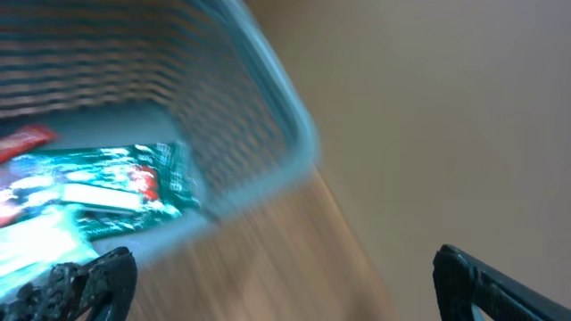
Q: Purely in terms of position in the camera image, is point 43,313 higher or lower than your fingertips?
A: lower
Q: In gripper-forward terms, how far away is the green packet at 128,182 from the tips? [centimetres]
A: 30.5
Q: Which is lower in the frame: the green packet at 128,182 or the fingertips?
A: the fingertips
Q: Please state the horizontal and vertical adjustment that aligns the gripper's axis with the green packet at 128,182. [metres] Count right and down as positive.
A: -0.239, 0.148
